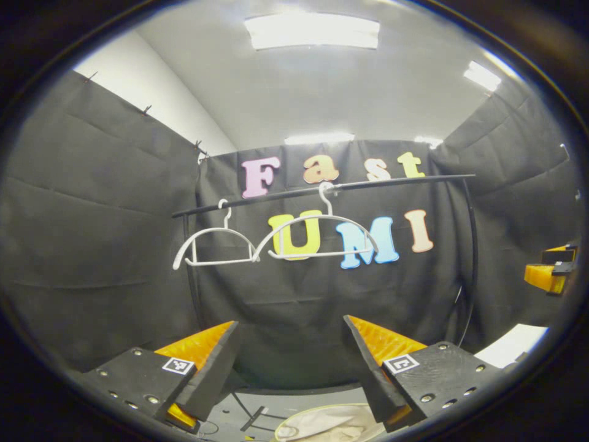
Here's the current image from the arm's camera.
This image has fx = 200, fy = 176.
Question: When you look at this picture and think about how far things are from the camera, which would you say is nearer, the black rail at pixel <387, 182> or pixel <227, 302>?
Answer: The black rail at pixel <387, 182> is nearer the lens.

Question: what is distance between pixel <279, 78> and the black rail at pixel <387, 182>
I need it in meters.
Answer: My estimate is 2.46 m.

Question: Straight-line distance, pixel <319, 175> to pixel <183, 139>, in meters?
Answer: About 1.13 m apart.

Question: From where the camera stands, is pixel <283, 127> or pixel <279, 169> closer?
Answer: Pixel <279, 169> is nearer.

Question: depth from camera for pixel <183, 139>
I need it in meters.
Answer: That's 1.26 m.

